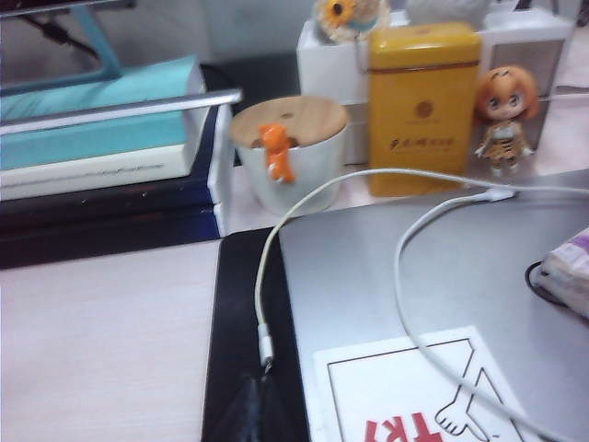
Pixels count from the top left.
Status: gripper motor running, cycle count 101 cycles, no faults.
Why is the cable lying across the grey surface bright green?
It's white, not green.
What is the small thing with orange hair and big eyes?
A toy figurine
Distance between the white cup @ 290,166 and point 228,183 please
(in centimetres) No need to be exact. Write numbers in words.
ten centimetres
From this vantage point, how far off is point 110,396 in centimetres? No need to be exact. Write numbers in words.
twenty-five centimetres
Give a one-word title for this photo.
Desktop
Can you tell how far point 153,425 is from the camera in centimetres? No need to be exact. Write numbers in words.
twenty-three centimetres
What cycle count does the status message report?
The status message reports a count of 101 cycles.
